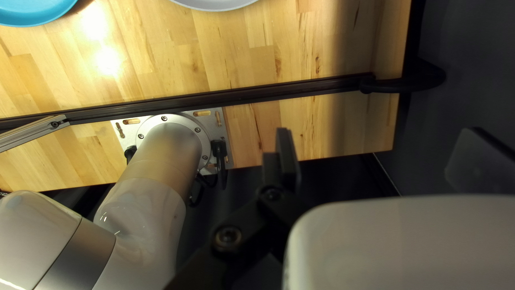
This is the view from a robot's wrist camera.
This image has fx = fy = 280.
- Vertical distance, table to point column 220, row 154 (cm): 1.7
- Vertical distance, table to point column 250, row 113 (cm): 0.0
